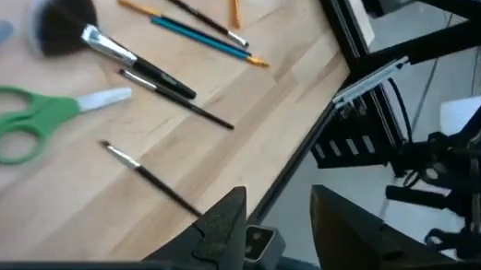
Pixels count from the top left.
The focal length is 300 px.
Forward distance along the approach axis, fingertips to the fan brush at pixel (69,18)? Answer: 6.6 inches.
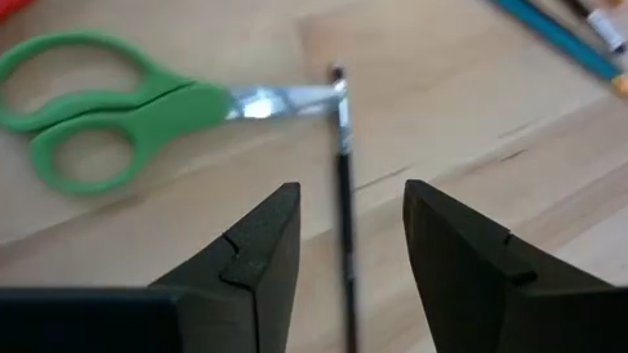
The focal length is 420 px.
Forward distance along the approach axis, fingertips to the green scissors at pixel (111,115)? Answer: 1.6 inches.
